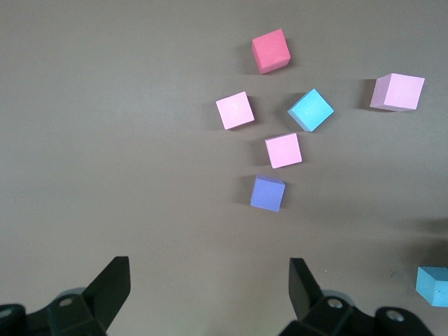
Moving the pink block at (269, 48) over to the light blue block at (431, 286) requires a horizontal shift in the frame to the right.
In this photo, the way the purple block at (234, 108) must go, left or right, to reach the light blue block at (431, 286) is right.
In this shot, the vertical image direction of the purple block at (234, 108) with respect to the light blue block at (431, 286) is up.
